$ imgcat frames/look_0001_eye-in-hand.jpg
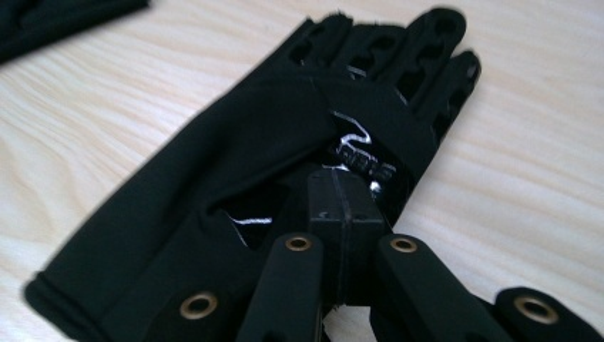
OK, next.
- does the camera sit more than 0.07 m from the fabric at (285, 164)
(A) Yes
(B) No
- A
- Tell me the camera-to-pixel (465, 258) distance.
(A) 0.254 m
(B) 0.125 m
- B
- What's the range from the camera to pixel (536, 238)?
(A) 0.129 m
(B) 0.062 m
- A
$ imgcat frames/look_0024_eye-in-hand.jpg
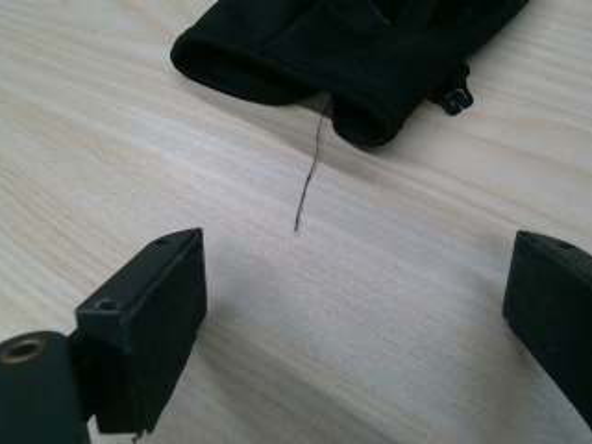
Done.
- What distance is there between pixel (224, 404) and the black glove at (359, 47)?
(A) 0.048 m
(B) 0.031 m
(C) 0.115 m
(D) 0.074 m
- C
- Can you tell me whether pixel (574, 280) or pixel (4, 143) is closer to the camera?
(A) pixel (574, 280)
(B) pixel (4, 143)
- A
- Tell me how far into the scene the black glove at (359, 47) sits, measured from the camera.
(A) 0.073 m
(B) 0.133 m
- B
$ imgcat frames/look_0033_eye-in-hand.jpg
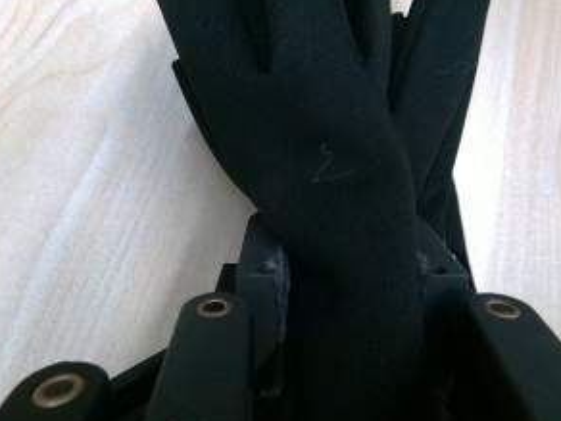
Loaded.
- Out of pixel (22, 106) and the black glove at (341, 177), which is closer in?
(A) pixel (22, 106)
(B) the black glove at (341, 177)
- B
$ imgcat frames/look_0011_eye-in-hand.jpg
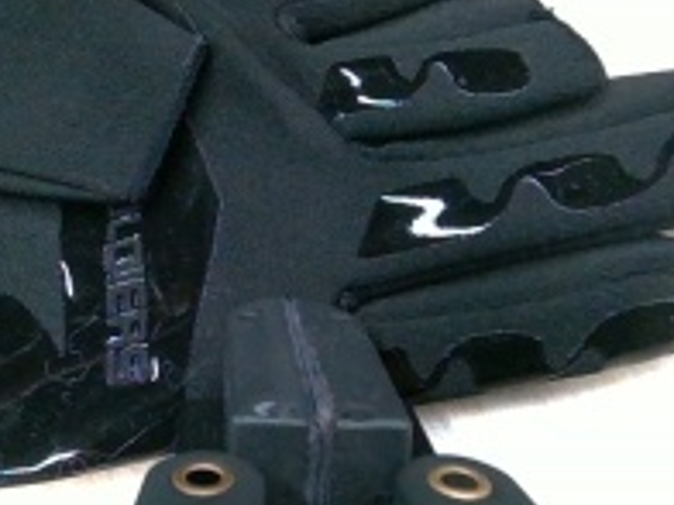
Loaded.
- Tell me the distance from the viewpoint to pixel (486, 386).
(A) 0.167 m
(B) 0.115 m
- B
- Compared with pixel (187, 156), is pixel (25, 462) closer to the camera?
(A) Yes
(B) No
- A
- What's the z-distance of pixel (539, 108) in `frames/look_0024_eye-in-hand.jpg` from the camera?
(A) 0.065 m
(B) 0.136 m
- B
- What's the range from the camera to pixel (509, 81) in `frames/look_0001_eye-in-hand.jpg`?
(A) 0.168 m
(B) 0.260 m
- A
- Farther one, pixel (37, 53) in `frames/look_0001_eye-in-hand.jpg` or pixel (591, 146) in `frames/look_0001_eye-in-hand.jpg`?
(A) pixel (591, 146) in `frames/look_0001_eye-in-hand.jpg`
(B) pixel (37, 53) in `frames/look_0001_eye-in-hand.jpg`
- B
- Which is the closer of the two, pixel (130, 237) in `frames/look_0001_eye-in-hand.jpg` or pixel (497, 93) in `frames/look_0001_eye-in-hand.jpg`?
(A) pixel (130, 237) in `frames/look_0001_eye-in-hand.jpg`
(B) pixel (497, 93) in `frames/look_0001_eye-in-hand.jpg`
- A
